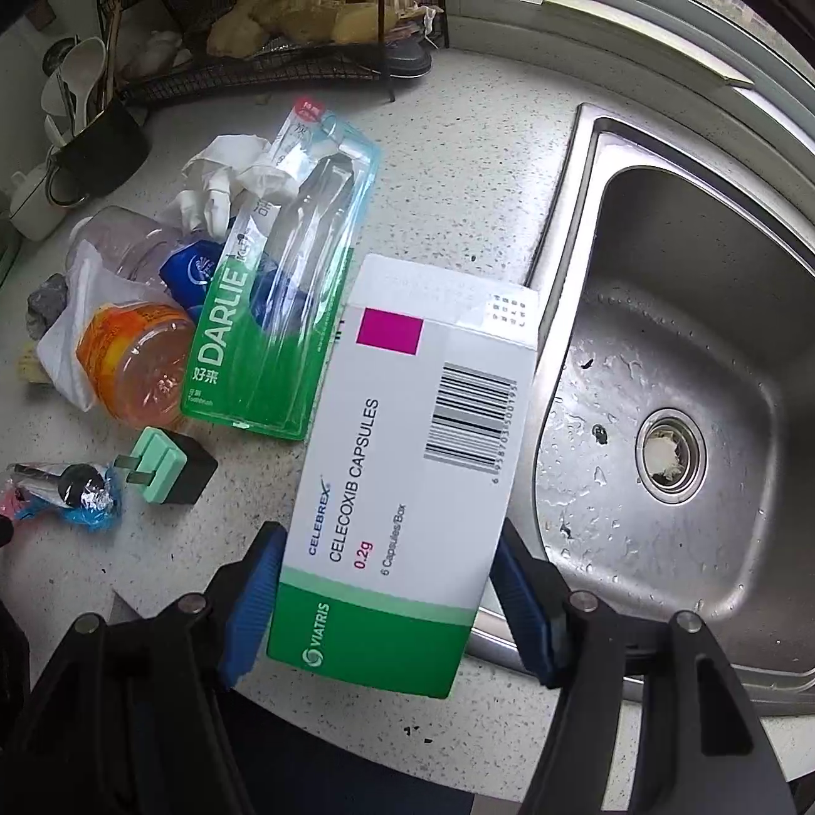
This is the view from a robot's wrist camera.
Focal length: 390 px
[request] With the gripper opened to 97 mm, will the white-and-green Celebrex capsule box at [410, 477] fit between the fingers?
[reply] yes
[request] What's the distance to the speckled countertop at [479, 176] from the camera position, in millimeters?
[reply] approx. 203 mm
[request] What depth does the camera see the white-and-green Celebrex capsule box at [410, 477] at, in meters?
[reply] approx. 0.100 m
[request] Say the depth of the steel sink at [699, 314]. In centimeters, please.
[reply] approx. 32.0 cm
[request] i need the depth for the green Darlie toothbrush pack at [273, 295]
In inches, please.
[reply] approx. 6.8 in
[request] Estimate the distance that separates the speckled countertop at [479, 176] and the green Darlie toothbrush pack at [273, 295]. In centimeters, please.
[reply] approx. 15.2 cm
